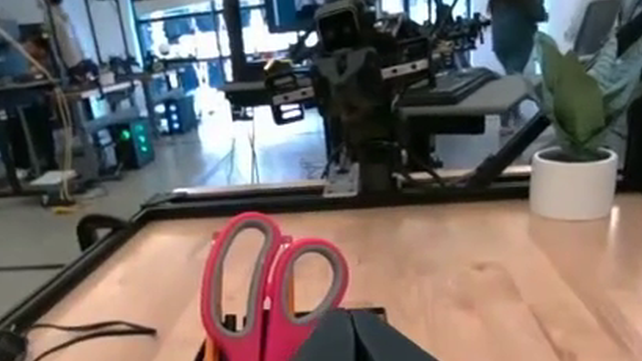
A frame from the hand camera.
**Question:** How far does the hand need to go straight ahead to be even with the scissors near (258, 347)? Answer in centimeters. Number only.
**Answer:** 11.4

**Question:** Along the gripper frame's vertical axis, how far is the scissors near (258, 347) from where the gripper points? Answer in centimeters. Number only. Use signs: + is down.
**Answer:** 7.7

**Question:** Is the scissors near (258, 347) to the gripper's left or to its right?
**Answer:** left

